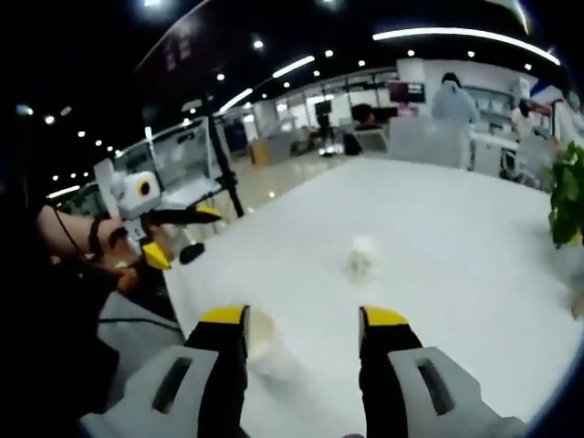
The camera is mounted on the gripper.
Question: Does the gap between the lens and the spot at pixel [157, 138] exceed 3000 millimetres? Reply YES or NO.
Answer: YES

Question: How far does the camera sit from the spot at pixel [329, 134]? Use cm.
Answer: 487.6 centimetres

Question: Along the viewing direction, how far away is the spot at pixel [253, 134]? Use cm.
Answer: 516.7 centimetres

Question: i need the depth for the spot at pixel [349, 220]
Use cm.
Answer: 54.5 centimetres

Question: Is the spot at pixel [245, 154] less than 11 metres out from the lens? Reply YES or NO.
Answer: YES

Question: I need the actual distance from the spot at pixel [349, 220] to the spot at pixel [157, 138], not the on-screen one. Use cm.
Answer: 611.5 centimetres

